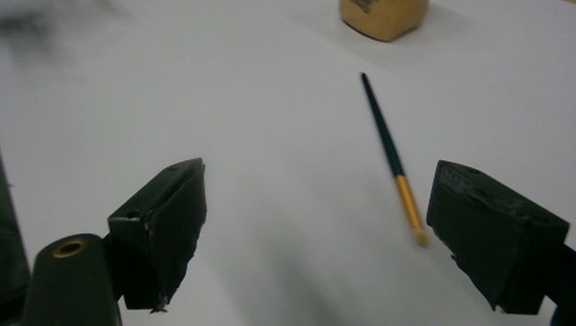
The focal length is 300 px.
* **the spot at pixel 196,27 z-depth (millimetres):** 329
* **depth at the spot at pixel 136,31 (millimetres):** 335
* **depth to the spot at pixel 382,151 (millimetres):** 204
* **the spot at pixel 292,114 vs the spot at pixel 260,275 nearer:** spot at pixel 260,275
